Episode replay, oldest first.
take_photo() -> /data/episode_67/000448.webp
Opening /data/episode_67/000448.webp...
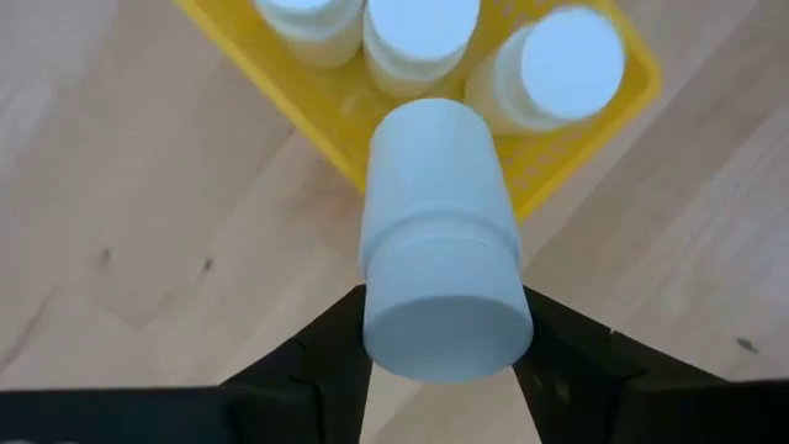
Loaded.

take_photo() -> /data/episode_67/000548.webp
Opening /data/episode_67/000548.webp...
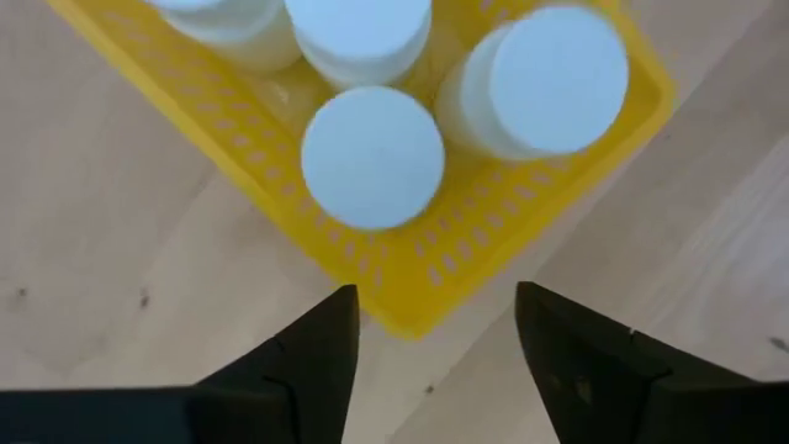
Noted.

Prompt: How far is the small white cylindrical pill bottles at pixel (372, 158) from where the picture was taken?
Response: 4.1 inches

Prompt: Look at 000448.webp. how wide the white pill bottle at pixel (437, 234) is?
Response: 1.5 inches

